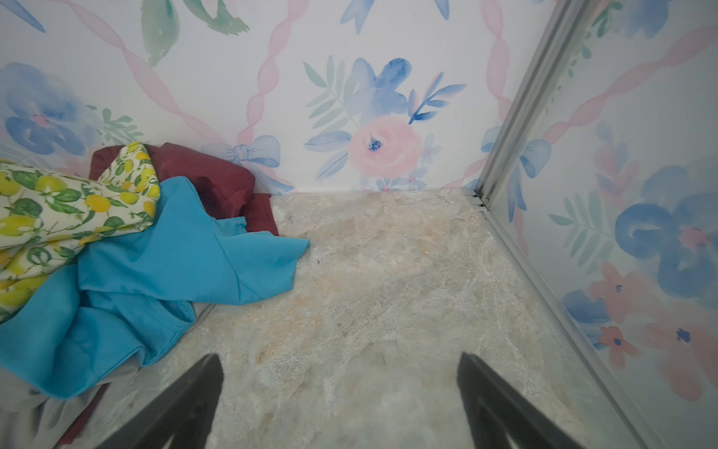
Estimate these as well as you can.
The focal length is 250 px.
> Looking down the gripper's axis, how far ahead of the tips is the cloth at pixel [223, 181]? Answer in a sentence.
Projected onto the approach axis, the distance from the fingertips to the cloth at pixel [223, 181] comes to 330 mm.
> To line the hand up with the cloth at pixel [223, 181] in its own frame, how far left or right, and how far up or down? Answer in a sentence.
The alignment correction needed for the cloth at pixel [223, 181] in the gripper's frame is 184 mm left and 36 mm down.
